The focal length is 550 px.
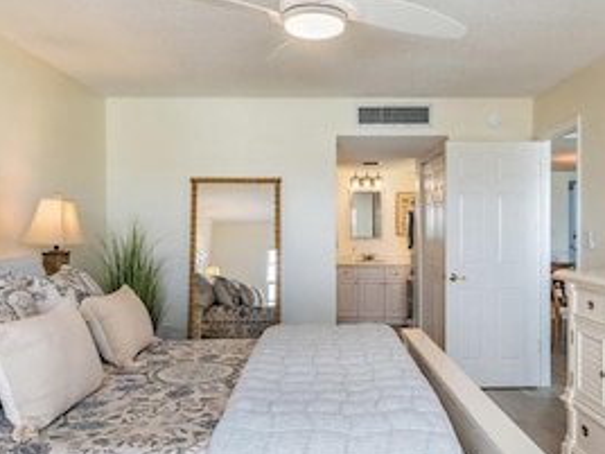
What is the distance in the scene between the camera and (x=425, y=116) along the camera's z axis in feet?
15.8

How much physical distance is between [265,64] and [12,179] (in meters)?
1.78

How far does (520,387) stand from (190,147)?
3.50m

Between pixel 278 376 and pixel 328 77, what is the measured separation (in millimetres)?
2739

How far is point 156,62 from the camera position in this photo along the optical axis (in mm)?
3796

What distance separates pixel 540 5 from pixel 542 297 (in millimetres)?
2684

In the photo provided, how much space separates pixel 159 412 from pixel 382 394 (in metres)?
0.74

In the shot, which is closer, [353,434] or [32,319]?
[353,434]

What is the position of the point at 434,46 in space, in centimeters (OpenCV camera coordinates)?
(83, -113, 342)

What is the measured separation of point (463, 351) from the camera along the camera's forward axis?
15.3 ft

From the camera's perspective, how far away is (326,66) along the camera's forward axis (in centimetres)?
385

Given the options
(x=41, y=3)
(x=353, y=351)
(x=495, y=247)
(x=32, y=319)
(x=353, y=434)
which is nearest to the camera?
(x=353, y=434)

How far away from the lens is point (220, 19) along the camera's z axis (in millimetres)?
2985

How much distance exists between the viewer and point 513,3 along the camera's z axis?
2.74 meters

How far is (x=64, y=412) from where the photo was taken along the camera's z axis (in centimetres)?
183

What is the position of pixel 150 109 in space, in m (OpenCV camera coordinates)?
(-1.32, -1.04, 4.89)

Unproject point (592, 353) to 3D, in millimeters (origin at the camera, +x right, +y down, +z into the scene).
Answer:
(1434, 618, 2679)

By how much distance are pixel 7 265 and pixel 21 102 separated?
52.8 inches

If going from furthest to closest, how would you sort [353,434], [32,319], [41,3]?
[41,3], [32,319], [353,434]

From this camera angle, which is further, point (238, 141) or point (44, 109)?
point (238, 141)

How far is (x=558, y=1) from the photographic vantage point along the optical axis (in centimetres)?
271

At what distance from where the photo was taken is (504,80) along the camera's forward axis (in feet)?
13.8

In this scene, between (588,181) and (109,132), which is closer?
(588,181)
